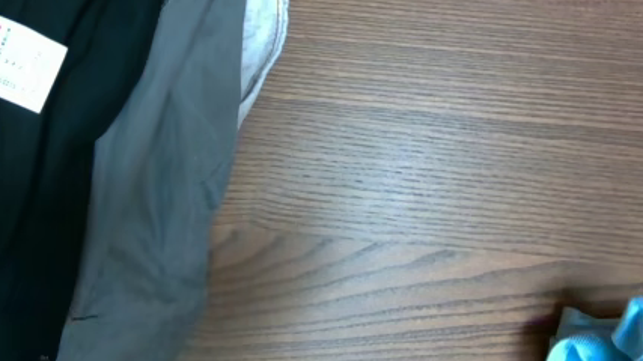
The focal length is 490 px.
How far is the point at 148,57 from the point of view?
21.4cm

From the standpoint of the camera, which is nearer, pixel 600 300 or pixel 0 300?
pixel 0 300

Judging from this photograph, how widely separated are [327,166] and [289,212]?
0.131ft

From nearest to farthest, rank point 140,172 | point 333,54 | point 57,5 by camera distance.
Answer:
point 57,5, point 140,172, point 333,54

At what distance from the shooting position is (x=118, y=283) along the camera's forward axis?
0.245 meters

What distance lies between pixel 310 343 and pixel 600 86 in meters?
0.264

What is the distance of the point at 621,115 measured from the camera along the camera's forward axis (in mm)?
348

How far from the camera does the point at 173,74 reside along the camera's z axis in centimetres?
22.2

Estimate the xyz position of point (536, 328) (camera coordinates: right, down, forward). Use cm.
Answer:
(14.8, 10.3, 33.9)

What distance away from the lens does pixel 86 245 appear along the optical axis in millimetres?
212

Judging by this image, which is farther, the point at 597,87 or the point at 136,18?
the point at 597,87

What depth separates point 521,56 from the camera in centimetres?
34.3

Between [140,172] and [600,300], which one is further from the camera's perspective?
[600,300]

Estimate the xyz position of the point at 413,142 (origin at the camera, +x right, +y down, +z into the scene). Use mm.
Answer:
(61, -25, 335)

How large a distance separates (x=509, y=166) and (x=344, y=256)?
0.128 metres

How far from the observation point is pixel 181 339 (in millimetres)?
295

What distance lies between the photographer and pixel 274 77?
32.8cm

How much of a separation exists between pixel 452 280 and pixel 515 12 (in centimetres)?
18.6

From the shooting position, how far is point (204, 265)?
288mm

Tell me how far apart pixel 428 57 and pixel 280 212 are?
14.3 cm

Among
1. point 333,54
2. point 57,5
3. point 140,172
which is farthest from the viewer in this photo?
point 333,54

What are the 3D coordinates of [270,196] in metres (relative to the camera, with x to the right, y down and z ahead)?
(-0.034, 0.011, 0.326)

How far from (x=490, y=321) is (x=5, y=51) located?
12.47 inches
